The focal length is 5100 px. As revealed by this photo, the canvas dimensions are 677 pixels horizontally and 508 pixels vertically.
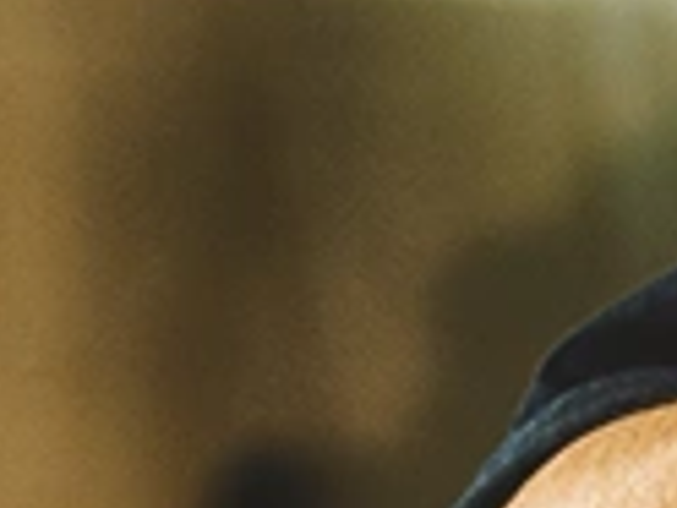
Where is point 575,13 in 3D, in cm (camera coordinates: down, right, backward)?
(-9, 9, -195)

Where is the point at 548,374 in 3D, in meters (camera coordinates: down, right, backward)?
(0.03, 0.05, -1.30)

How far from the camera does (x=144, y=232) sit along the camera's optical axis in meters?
2.04

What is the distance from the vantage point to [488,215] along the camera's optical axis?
197 cm

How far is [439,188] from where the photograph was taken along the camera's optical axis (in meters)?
1.98

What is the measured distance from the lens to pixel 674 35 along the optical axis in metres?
1.93

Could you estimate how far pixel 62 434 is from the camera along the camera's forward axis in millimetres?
2070

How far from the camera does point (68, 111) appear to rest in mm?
2035

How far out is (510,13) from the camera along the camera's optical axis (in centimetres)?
196

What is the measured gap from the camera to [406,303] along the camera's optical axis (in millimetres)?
1992

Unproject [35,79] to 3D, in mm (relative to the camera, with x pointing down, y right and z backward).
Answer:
(-69, -120, -2038)

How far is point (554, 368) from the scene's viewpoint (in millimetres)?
1302
